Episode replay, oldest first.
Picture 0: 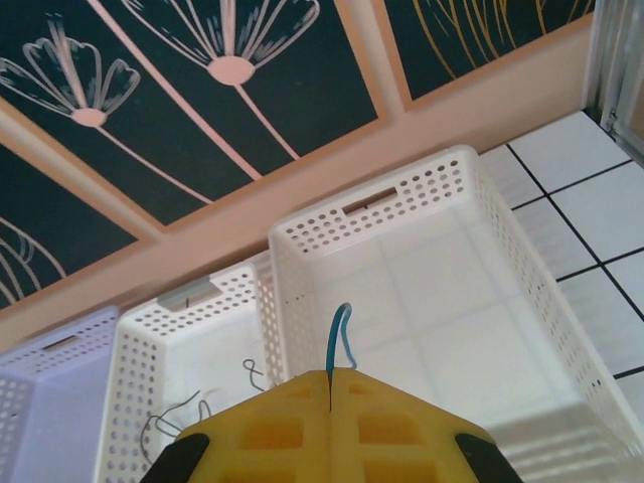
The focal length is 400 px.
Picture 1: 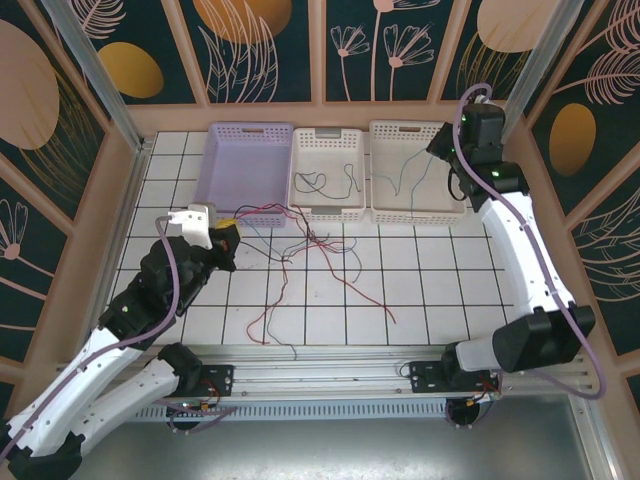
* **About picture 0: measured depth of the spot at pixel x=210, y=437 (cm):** 6.3
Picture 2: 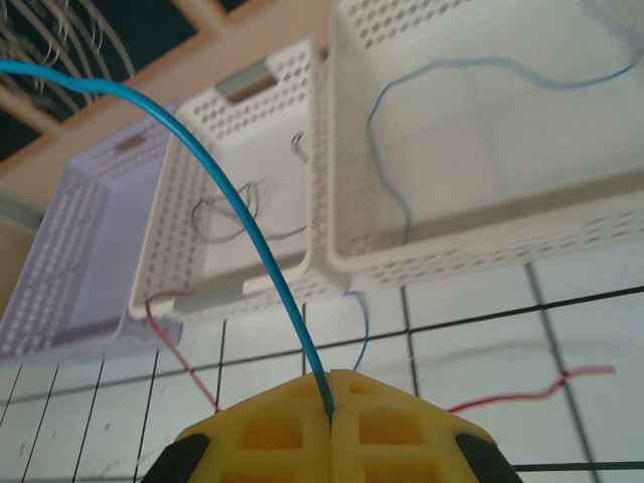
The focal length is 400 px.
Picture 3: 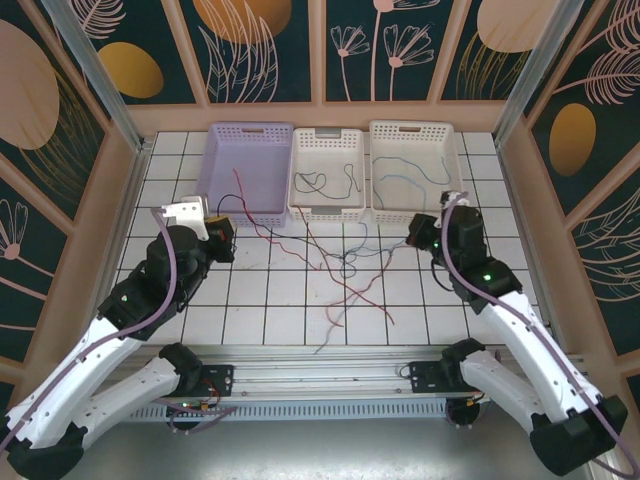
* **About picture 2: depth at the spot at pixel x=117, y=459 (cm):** 41.9
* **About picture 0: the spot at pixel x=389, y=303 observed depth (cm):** 46.0
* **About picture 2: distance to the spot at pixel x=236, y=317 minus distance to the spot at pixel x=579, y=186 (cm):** 11.5
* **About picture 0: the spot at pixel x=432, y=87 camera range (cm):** 45.0
